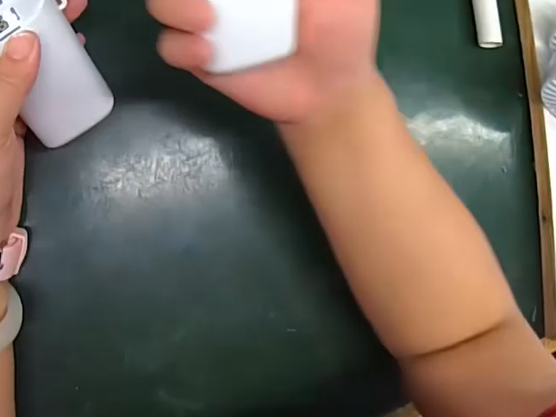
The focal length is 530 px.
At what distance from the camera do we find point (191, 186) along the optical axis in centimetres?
32.4

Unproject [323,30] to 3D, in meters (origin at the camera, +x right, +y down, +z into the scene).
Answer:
(0.018, -0.082, 0.235)

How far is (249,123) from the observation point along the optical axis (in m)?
0.338

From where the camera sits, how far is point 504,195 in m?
0.435

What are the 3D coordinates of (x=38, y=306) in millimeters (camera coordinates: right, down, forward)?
(-141, 49, 284)

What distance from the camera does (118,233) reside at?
1.001 feet

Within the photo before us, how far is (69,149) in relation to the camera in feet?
0.986

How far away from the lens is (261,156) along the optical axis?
1.139 ft

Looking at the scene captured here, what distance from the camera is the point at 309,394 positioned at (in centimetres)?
36.8

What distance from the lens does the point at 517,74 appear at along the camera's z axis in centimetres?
43.4

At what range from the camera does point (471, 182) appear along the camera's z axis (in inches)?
16.54

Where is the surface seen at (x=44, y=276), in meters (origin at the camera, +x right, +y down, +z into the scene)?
(-0.137, 0.033, 0.287)
